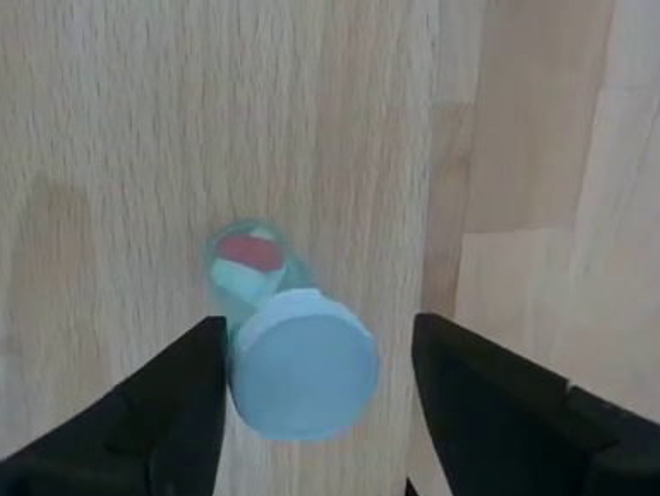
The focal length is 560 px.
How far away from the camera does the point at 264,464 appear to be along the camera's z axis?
0.169 meters

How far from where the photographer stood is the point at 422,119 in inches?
5.96

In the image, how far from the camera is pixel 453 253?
0.217 m

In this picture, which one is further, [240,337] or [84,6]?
[84,6]

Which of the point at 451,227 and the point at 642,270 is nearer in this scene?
the point at 451,227

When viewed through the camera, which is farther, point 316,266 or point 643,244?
point 643,244

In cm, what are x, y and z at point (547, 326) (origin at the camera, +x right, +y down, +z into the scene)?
(8.8, 3.2, 23.9)

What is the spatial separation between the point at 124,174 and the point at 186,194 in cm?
1.6

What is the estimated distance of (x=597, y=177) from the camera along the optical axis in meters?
0.223

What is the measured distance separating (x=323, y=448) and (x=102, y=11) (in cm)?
13.6

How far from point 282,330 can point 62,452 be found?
0.040 meters

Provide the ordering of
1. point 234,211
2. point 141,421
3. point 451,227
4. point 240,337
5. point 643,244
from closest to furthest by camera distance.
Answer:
point 141,421
point 240,337
point 234,211
point 451,227
point 643,244

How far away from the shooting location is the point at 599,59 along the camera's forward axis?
208 mm

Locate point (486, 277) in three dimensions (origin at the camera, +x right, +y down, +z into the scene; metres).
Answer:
(0.060, 0.011, 0.224)

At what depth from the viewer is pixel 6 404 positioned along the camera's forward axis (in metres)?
0.145

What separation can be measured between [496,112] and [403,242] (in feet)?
0.245

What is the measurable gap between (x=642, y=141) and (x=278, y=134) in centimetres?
15.3

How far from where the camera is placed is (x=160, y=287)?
5.77 inches

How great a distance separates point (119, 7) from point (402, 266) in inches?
3.92

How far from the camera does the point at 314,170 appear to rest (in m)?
0.148

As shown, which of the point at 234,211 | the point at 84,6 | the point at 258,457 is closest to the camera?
the point at 84,6

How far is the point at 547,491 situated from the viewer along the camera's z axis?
0.068 metres

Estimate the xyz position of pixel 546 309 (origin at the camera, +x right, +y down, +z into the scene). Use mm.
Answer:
(86, 25, 236)
